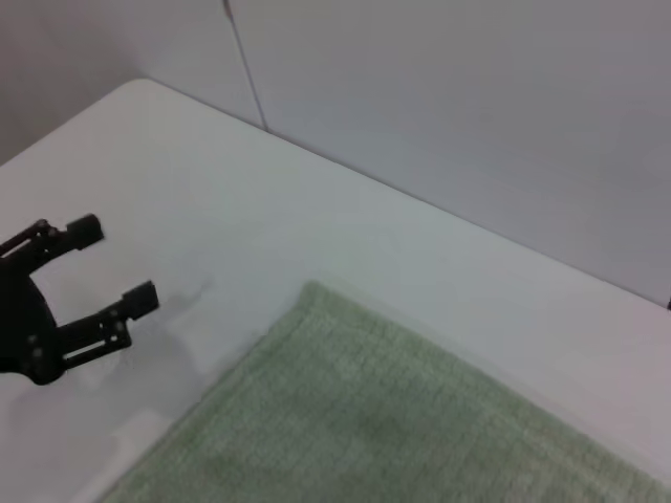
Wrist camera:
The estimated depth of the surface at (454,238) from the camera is 489 mm.
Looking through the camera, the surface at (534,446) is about 375 mm away.
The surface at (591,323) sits 424 mm from the camera.
